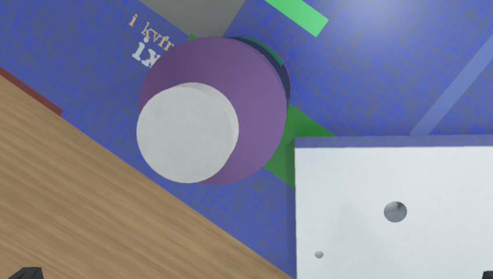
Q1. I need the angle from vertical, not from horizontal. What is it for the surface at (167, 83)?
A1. 32 deg.

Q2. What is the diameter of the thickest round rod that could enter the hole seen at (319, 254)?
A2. 0.2 inches.

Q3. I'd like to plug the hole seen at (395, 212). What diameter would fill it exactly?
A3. 0.5 inches.

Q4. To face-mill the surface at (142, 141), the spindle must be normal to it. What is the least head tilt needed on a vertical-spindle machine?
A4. 0 deg.

